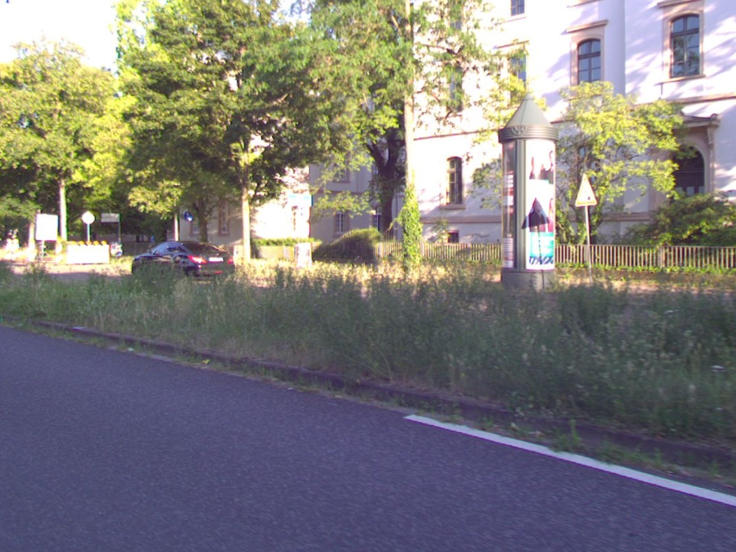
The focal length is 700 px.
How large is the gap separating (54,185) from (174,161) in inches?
909

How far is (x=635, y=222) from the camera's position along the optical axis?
2532cm

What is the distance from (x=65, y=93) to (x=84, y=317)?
47.6m

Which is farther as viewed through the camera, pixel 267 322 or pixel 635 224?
pixel 635 224

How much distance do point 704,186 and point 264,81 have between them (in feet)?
51.8

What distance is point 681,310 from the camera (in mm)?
6327

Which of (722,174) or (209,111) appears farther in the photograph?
(209,111)

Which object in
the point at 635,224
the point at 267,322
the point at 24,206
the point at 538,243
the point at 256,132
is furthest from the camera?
the point at 24,206

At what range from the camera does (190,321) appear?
956 cm

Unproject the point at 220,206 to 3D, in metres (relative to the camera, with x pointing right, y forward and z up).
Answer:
(-9.70, 46.31, 4.46)

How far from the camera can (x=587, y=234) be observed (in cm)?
2254

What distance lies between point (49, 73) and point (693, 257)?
153ft

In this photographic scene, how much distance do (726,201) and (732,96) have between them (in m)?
4.76

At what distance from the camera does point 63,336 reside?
9.77 m

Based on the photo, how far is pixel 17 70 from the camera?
717 inches

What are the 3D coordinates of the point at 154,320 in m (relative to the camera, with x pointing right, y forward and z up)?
(-2.89, 9.68, -0.58)

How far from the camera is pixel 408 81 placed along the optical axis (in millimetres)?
20010

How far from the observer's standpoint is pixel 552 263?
18.9 metres

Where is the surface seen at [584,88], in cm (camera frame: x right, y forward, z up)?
(734, 2292, 618)

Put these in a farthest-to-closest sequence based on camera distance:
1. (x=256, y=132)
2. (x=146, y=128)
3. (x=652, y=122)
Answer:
(x=256, y=132)
(x=146, y=128)
(x=652, y=122)

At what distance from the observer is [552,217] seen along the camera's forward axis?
18915 millimetres

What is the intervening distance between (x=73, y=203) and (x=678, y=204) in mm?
53021
